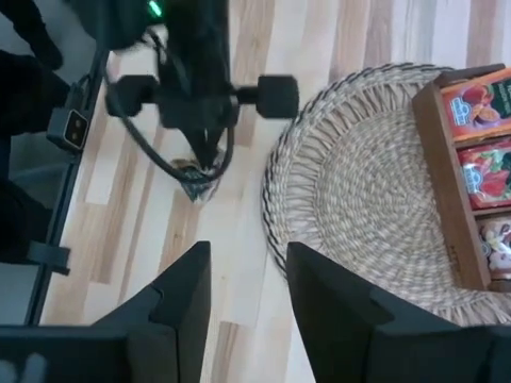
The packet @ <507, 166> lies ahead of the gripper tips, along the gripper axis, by 25 cm.
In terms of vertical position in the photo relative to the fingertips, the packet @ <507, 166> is further up.
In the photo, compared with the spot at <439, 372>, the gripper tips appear higher.
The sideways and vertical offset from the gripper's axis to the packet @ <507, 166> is 30 cm to the right and 4 cm down.
